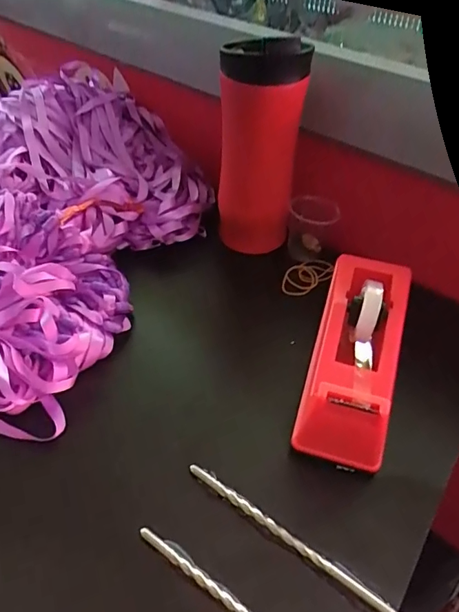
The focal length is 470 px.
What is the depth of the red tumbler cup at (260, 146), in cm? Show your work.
Edges: (267, 37), (264, 253)
True span: about 19.9 cm
Apparent span = sqrt((267 - 264)^2 + (253 - 37)^2) = 216 px
Depth = focal length * true span / apparent span = 470 * 19.9 / 216 = 43.3 cm
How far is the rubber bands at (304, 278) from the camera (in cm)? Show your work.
Edges: (282, 292), (329, 262)
True span: about 5.5 cm
Apparent span = sqrt((329 - 282)^2 + (292 - 262)^2) = 56 px
Depth = focal length * true span / apparent span = 470 * 5.5 / 56 = 46.2 cm
